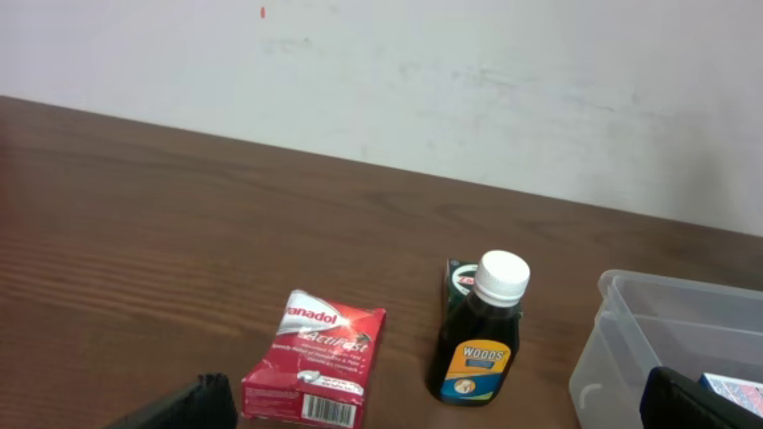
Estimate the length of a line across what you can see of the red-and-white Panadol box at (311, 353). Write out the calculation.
Actual size ~ 7.9 cm
Endpoints: (298, 421), (323, 300)
Apparent size = sqrt((323 - 298)**2 + (421 - 300)**2) = 124 px
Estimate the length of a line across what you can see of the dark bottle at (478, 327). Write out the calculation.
Actual size ~ 4.7 cm
Endpoints: (449, 314), (517, 346)
Apparent size = sqrt((517 - 449)**2 + (346 - 314)**2) = 75 px
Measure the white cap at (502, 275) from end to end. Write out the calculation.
Actual size ~ 3.2 cm
Endpoints: (492, 305), (510, 253)
Apparent size = sqrt((510 - 492)**2 + (305 - 253)**2) = 55 px
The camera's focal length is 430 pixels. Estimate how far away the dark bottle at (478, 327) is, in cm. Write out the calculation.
Depth = focal length * actual size / apparent size = 430 * 4.7 / 75 = 26.9 cm
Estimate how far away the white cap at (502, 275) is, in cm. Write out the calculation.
Depth = focal length * actual size / apparent size = 430 * 3.2 / 55 = 25.0 cm
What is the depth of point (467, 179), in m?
0.612
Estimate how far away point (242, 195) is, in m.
0.471
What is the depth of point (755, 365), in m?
0.344
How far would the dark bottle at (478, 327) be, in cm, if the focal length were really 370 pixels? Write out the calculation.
Depth = focal length * actual size / apparent size = 370 * 4.7 / 75 = 23.2 cm
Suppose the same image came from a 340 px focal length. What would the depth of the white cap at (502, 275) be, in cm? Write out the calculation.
Depth = focal length * actual size / apparent size = 340 * 3.2 / 55 = 19.8 cm
